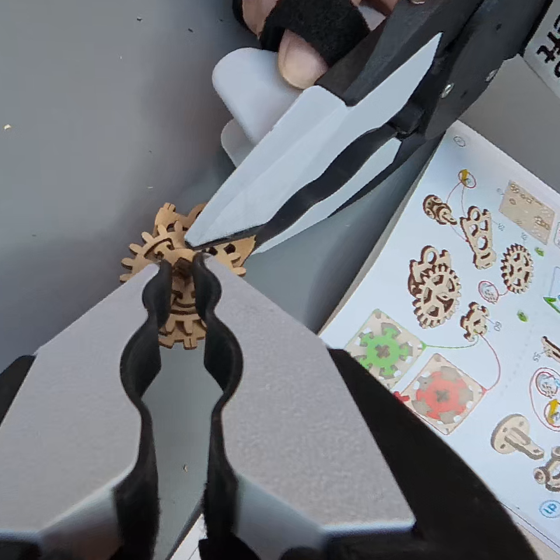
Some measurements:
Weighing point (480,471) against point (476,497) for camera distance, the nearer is point (476,497).
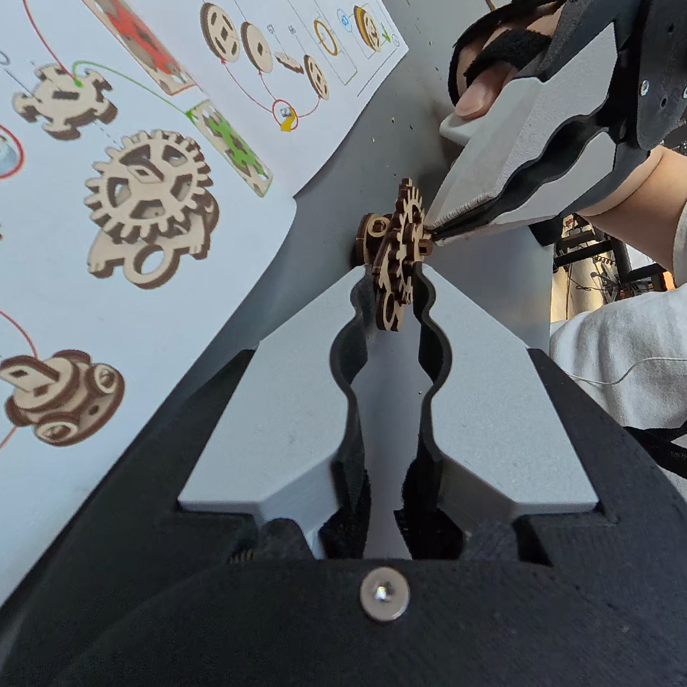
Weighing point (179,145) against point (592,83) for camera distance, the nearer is point (179,145).
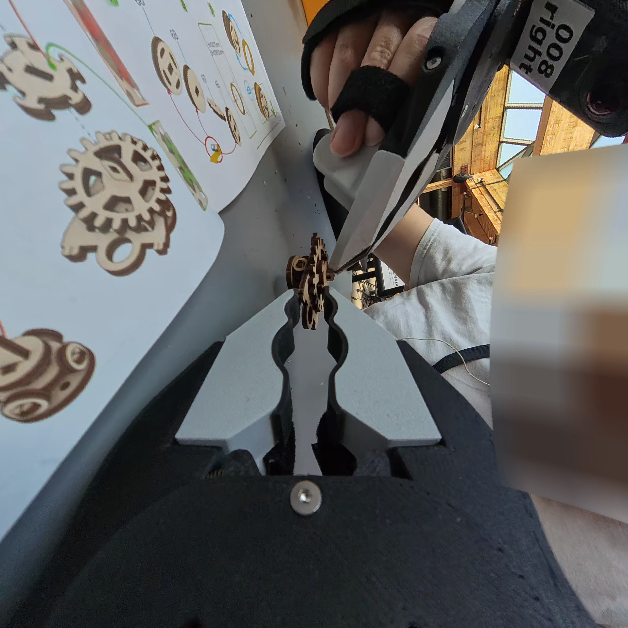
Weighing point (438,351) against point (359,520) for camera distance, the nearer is point (359,520).
